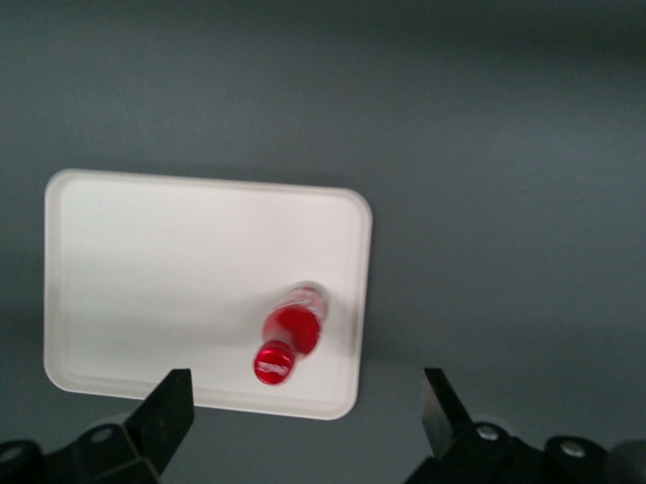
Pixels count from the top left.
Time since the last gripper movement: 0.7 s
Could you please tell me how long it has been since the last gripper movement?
It has been 0.7 seconds since the last gripper movement.
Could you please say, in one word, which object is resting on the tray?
Bottle
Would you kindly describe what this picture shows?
A small bottle with a red cap lies on a white rectangular tray on a dark grey surface, with two black gripper fingers visible at the bottom edge.
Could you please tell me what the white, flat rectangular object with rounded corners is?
A white tray
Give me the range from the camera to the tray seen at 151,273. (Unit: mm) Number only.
435
